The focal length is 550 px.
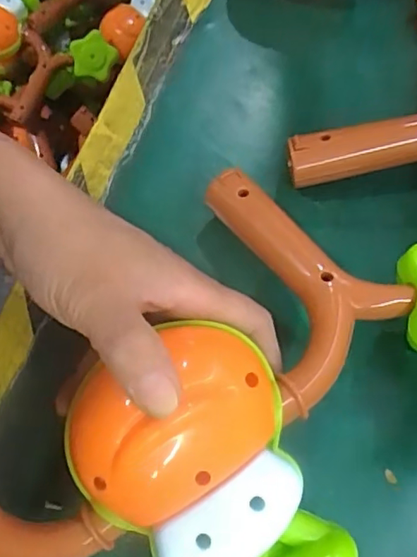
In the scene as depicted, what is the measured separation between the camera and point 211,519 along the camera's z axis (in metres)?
0.217

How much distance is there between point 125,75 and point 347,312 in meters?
0.228

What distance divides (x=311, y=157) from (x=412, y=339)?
11.8 cm

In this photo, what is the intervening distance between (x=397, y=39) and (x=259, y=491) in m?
0.320

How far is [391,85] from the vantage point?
379mm

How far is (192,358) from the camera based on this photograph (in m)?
0.227

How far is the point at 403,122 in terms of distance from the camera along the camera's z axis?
1.042 ft

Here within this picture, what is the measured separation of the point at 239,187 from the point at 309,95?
4.41 inches

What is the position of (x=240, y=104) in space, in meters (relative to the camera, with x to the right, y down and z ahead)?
(0.021, -0.116, 0.373)

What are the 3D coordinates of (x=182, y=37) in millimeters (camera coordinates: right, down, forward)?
(-19, -168, 392)

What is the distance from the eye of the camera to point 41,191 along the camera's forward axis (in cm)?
23.4

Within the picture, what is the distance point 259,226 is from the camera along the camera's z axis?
296mm

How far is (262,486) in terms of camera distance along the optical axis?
0.219 m

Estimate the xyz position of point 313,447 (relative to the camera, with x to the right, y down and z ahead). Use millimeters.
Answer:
(54, 88, 283)

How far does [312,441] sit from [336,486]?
0.98 inches

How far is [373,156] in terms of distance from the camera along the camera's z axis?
0.322 meters

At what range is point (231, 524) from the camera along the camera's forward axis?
217mm
